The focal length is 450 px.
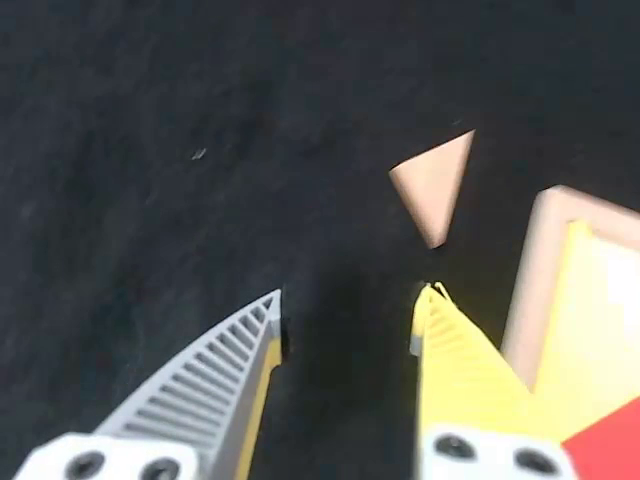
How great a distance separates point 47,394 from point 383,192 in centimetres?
13.5

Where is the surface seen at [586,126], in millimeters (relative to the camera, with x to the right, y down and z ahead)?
(116, -45, 190)

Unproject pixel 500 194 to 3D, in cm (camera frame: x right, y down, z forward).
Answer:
(7.5, -1.6, 18.0)

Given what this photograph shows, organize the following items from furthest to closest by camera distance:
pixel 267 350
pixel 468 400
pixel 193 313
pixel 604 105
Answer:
pixel 604 105 → pixel 193 313 → pixel 267 350 → pixel 468 400

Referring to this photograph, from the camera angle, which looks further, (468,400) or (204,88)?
(204,88)

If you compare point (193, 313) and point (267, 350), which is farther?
point (193, 313)

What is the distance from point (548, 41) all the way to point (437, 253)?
0.107m

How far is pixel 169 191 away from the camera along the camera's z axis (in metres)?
0.164

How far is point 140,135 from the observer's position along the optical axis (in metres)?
0.165

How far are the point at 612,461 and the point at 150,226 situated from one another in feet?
0.598

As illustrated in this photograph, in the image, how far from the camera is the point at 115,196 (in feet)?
0.529

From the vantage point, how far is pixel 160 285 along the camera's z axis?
0.521 feet

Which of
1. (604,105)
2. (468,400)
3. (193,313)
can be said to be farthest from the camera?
(604,105)

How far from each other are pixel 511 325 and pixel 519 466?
110 mm

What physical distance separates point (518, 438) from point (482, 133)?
0.443 ft

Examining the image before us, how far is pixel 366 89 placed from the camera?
0.588 ft

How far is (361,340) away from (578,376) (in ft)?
0.275

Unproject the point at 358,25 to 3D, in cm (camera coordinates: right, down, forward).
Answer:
(2.0, -8.4, 18.3)

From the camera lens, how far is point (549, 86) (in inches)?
7.53

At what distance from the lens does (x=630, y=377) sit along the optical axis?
0.572ft

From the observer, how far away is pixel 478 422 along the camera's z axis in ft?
0.268

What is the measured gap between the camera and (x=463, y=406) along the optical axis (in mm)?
86
